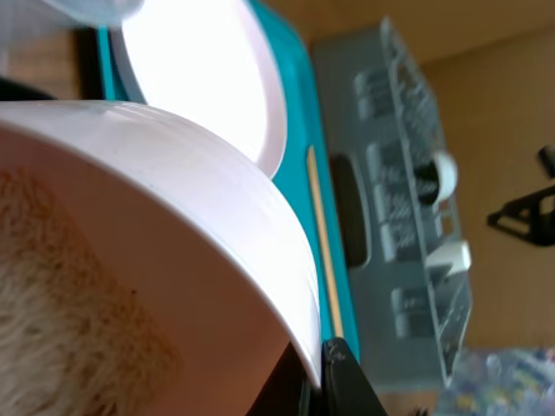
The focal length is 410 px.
(1) What's the z-distance of point column 425, row 53 from the camera?
A. 158 centimeters
B. 99 centimeters
Solution: B. 99 centimeters
(2) What's the z-distance of point column 11, row 354 from the camera?
A. 28 centimeters
B. 6 centimeters
C. 13 centimeters
Solution: C. 13 centimeters
(3) What's the z-distance of point column 539, row 125 from the camera?
A. 33 centimeters
B. 95 centimeters
C. 20 centimeters
D. 56 centimeters
Solution: B. 95 centimeters
